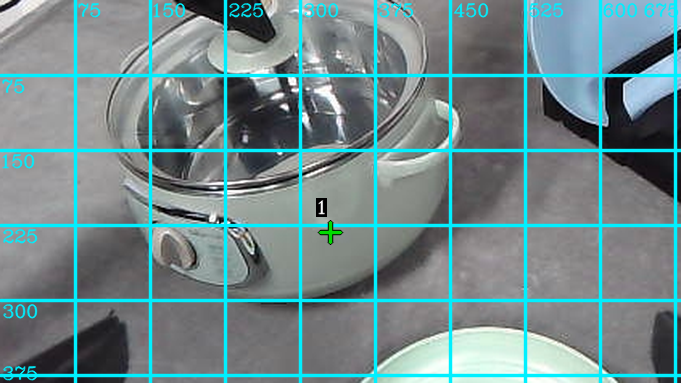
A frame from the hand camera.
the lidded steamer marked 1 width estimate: 0.22 meters.
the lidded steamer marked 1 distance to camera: 0.49 meters.
